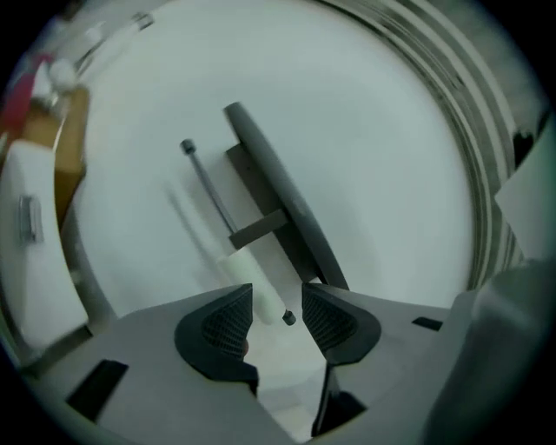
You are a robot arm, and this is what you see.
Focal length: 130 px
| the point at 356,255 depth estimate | 24.6 cm |
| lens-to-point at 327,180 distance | 23.2 cm |
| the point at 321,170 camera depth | 23.0 cm |
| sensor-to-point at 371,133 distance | 24.2 cm |
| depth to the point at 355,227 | 24.3 cm |
